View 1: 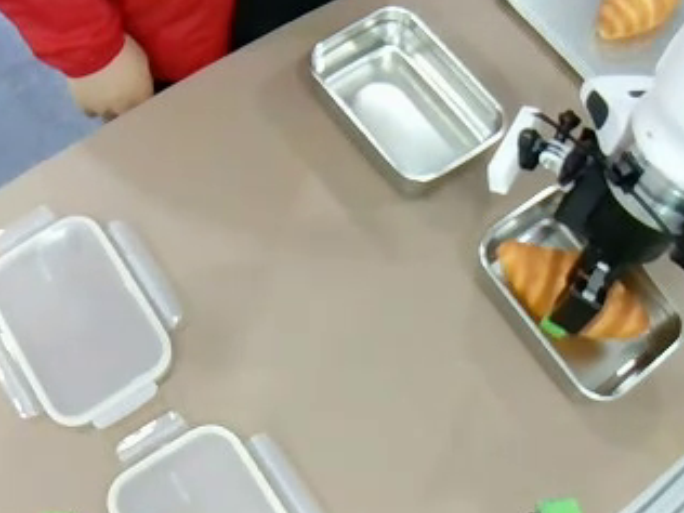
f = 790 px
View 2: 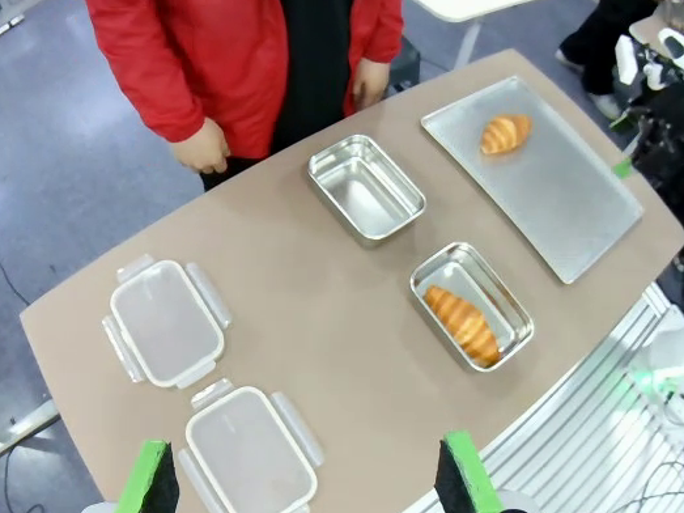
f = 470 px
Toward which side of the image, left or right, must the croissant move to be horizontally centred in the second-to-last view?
Left
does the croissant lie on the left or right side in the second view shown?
Right
